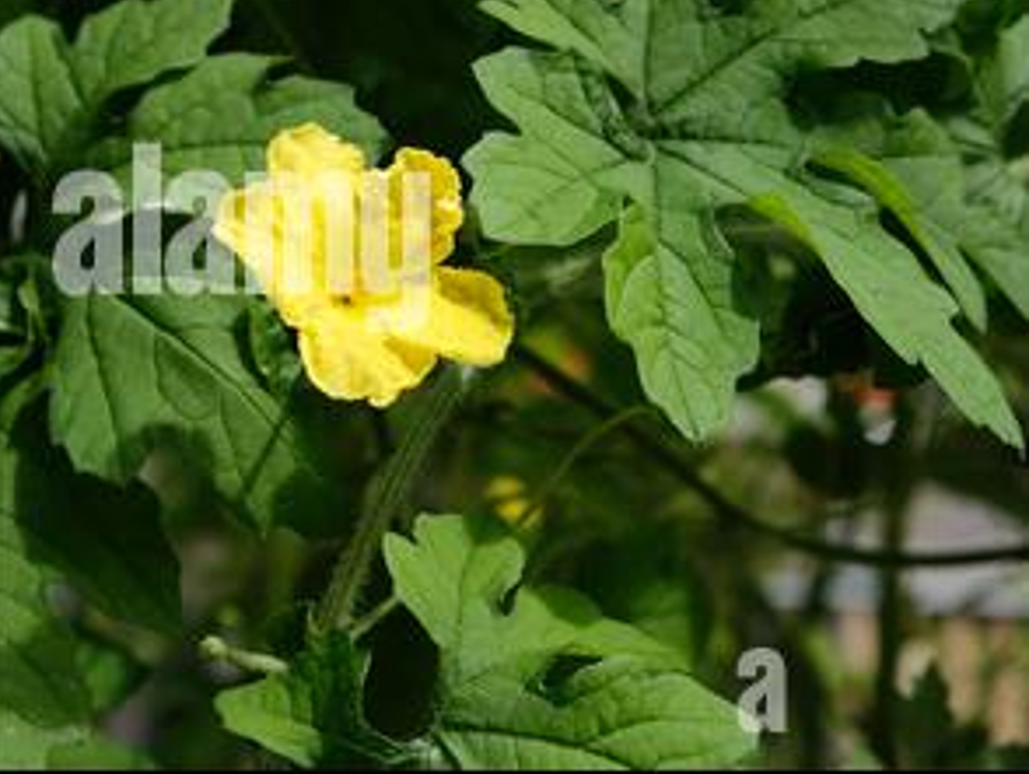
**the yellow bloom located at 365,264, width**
~4.4cm

